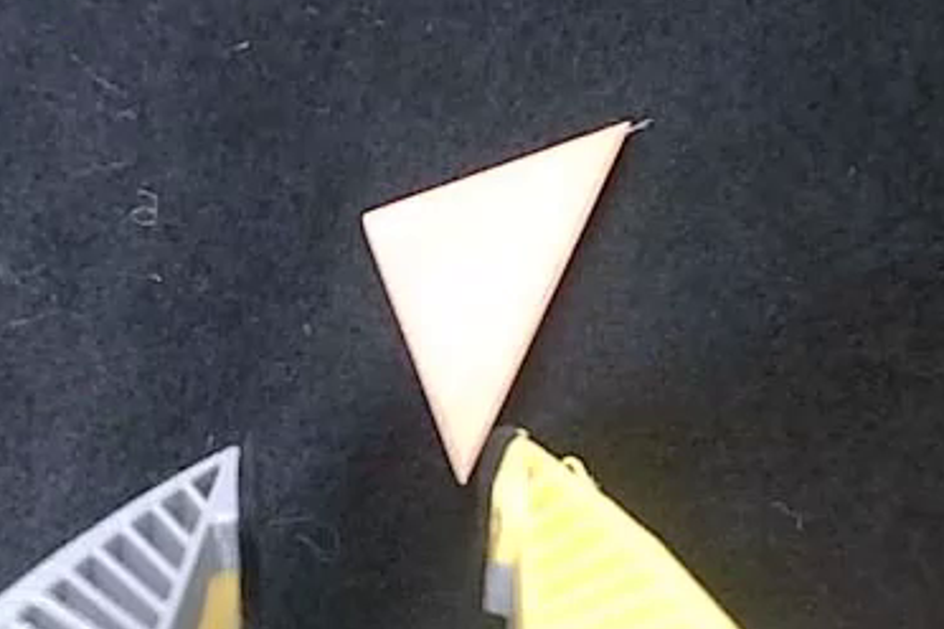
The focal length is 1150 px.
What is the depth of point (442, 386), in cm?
14.9
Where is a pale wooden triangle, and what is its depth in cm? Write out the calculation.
Position in the image: (493, 259)
Opposite edges: (368, 210), (550, 301)
Size in the image = sqrt((550 - 368)**2 + (301 - 210)**2) = 203 px
Real size ~ 2.6 cm
Distance from the camera = focal length * real size / size in the image = 1150 * 2.6 / 203 = 14.7 cm
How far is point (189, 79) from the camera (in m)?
0.152
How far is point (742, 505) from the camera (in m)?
0.149
